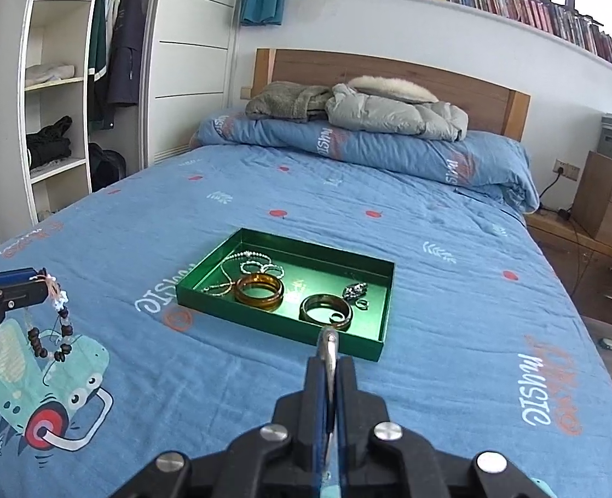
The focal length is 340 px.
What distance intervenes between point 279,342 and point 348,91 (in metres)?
1.264

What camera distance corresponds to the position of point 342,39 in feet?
5.359

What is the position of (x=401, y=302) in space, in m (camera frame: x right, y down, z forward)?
(0.156, 0.086, 0.530)

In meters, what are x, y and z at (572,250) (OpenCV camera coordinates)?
(1.288, -0.024, 1.257)

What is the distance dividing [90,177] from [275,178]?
92.8 centimetres

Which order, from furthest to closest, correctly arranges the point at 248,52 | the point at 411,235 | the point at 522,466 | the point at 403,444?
the point at 248,52 > the point at 411,235 > the point at 522,466 > the point at 403,444

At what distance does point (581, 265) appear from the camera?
1.262m

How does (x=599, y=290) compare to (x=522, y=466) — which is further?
(x=599, y=290)

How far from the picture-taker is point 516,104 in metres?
1.388

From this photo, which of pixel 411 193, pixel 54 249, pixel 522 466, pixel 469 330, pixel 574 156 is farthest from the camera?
pixel 574 156

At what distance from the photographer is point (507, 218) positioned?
1.071m

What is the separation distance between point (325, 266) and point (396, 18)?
1639mm

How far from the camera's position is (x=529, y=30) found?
123.3cm

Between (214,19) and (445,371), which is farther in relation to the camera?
(214,19)

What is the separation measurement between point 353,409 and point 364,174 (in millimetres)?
1211

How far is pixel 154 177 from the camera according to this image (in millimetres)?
1025

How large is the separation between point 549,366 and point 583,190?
1.625m

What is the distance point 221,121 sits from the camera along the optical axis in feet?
4.861

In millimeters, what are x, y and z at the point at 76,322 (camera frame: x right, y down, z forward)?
(-346, 100, 410)

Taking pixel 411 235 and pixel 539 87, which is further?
pixel 539 87

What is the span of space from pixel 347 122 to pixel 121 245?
3.384ft

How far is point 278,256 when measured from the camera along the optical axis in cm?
61.8

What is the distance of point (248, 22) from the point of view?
5.485ft
